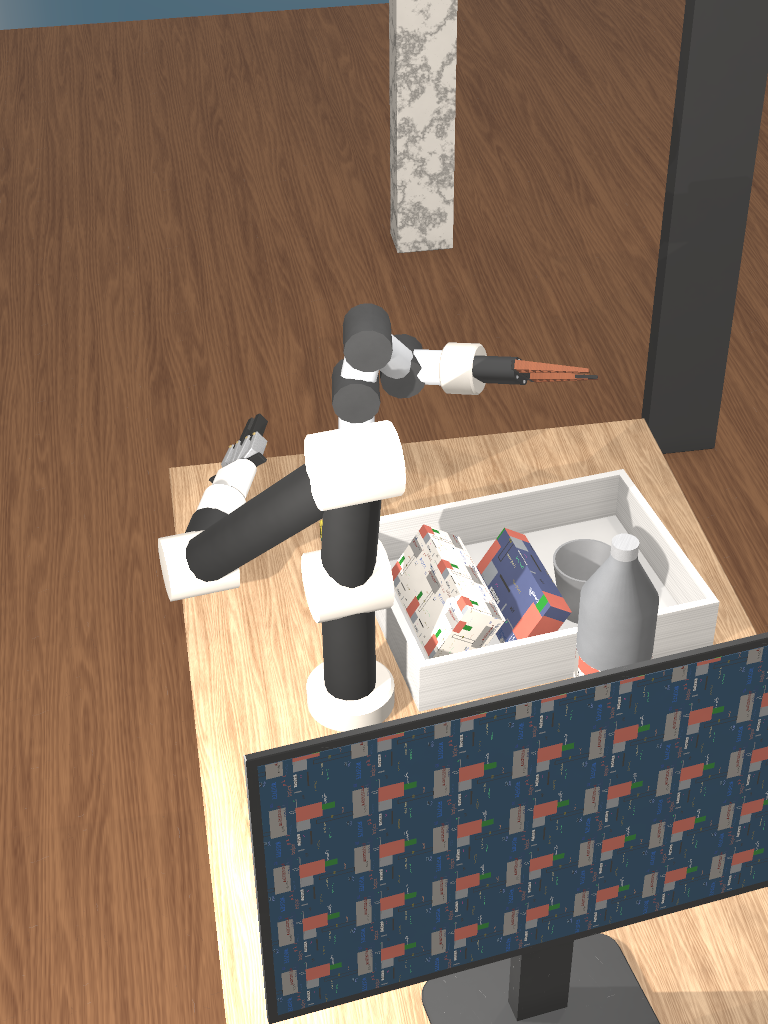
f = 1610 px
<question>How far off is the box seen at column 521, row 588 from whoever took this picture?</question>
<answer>6.8 ft or so.</answer>
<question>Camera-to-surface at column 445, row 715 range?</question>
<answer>The camera is 4.3 ft from the surface at column 445, row 715.</answer>
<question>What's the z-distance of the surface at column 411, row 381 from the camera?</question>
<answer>Depth: 7.7 ft.</answer>
